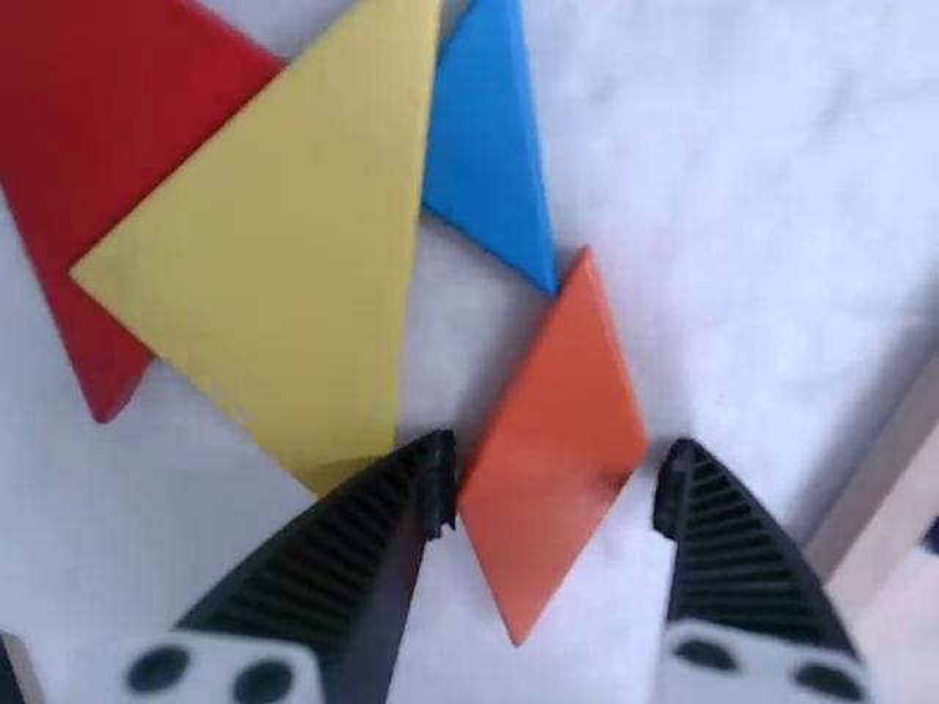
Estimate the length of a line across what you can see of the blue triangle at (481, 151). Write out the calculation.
Actual size ≈ 1.5 cm
Edge pixels: (428, 159), (537, 144)
Size in the image = √((537 − 428)² + (159 − 144)²) = 110 px
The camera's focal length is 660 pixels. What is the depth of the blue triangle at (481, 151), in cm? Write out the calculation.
Distance = focal length × actual size ÷ size in the image = 660 × 1.5 ÷ 110 = 9.0 cm
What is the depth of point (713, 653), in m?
0.074
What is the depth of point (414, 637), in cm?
13.5
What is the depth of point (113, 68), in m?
0.094
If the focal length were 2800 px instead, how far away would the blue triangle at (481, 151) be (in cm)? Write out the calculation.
Distance = focal length × actual size ÷ size in the image = 2800 × 1.5 ÷ 110 = 38.2 cm
